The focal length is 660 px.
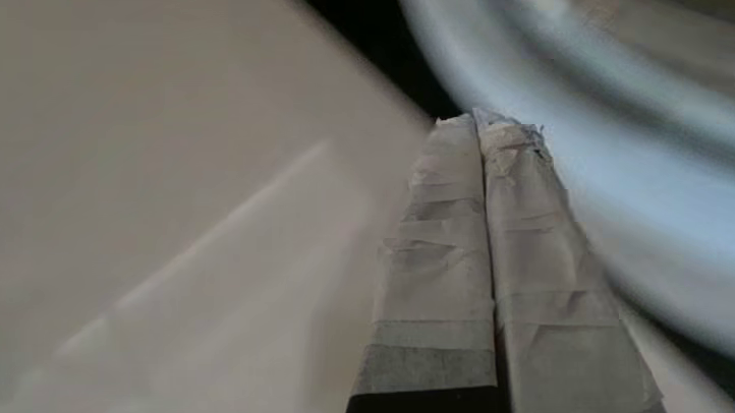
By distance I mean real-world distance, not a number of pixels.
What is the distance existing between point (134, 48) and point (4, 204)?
0.124 metres

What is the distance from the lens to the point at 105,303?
0.347m

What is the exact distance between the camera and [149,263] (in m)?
0.348

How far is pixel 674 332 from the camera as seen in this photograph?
24.9 centimetres

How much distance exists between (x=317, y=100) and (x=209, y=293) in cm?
11.4

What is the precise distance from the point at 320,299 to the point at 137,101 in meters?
0.194

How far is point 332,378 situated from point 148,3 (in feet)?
0.999

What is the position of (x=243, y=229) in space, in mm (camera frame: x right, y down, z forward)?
(-61, 11, 335)

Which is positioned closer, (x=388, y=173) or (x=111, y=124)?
(x=388, y=173)

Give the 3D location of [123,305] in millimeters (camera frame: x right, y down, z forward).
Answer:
(-121, 49, 343)

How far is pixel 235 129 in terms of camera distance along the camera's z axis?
14.53 inches

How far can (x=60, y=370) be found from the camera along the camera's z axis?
0.340m

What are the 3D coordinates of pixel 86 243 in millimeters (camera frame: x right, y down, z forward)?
(-152, 20, 372)

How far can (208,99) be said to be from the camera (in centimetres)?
38.9

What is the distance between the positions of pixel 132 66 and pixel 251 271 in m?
0.188

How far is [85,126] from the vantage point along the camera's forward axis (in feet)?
1.375

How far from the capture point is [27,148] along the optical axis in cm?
43.1

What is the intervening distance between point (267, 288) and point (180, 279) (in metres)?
0.050

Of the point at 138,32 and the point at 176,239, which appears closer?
the point at 176,239

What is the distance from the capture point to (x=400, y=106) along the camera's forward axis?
331 millimetres
